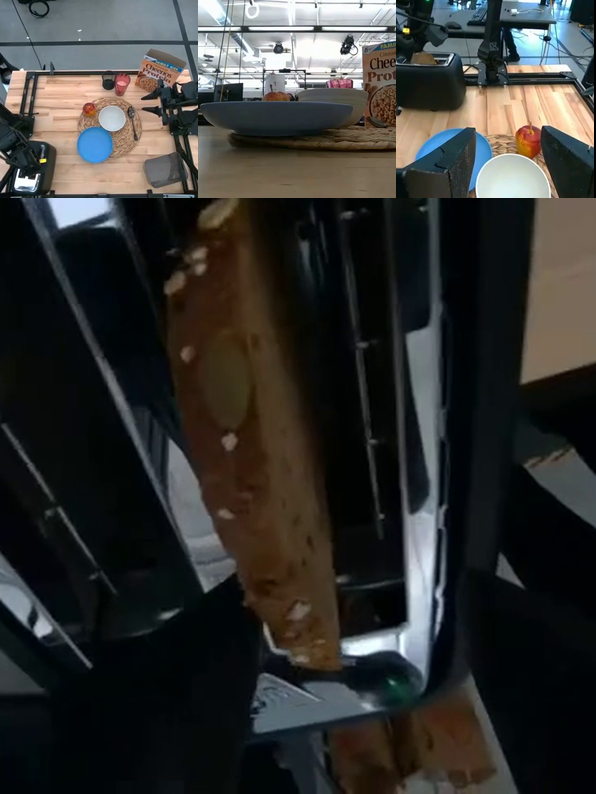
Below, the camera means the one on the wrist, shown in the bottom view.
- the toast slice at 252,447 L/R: left
